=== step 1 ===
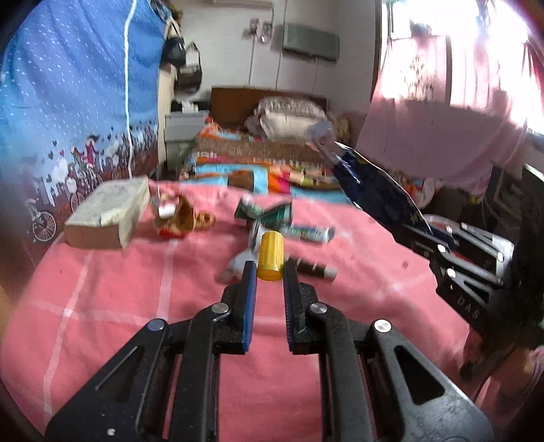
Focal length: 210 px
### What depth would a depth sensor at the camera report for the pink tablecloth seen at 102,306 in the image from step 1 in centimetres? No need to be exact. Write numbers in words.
twelve centimetres

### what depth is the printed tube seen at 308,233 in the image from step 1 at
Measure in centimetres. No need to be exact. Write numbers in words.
twenty-four centimetres

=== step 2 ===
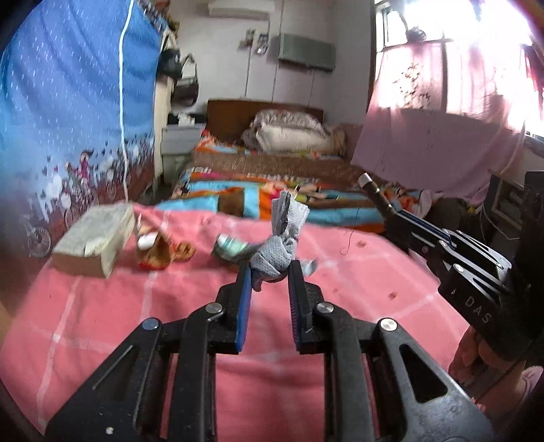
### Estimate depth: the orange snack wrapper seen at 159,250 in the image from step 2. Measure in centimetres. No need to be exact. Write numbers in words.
twenty centimetres

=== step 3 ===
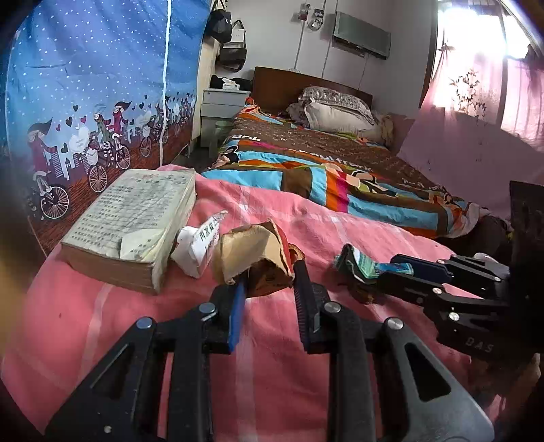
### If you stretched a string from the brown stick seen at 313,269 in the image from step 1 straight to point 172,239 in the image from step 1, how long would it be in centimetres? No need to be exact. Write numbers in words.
fifteen centimetres

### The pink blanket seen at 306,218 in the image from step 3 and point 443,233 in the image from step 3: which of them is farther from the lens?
point 443,233 in the image from step 3

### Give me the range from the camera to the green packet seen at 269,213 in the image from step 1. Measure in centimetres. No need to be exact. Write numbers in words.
twenty-two centimetres

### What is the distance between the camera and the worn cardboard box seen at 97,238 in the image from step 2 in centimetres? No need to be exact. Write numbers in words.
nineteen centimetres

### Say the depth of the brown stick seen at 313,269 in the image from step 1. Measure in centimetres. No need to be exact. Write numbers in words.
eighteen centimetres

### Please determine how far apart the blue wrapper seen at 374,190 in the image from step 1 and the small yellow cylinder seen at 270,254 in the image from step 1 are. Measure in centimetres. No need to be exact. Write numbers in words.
ten centimetres

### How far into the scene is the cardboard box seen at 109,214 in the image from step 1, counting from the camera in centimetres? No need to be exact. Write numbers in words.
eighteen centimetres

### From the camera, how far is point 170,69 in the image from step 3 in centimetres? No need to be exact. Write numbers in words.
seventy-six centimetres

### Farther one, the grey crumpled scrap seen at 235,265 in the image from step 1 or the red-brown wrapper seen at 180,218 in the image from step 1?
the red-brown wrapper

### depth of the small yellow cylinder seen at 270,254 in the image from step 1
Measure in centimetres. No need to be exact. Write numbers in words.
twelve centimetres

